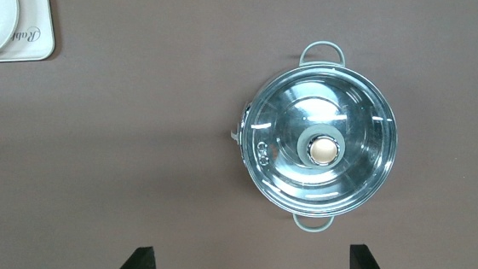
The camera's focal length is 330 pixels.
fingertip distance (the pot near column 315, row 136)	32 centimetres
